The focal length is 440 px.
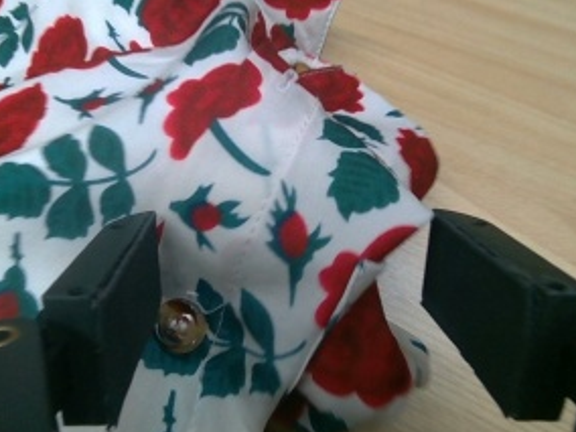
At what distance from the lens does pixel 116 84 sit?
0.492 feet

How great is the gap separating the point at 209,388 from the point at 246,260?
0.104 ft

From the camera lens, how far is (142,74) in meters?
0.154

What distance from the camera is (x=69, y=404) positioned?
64mm

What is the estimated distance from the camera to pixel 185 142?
113 millimetres

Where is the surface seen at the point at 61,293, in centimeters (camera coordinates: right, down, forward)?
(-3.4, 1.2, 6.3)

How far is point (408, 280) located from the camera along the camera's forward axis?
0.155 metres

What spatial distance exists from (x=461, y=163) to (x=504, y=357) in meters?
0.115

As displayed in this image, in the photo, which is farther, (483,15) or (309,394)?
(483,15)

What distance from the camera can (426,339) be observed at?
14.6 cm

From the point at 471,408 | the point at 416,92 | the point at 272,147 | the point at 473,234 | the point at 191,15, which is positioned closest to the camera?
the point at 473,234

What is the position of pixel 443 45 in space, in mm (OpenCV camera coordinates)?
(70, -78, 206)

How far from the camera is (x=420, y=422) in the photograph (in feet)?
0.444

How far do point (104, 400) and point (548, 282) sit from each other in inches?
2.73

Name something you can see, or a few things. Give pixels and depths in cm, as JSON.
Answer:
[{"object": "small metal snap", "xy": [183, 325], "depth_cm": 10.6}]

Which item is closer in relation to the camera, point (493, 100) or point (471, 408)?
point (471, 408)

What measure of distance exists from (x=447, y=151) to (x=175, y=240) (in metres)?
0.119

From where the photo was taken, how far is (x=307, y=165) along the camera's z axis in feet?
0.358
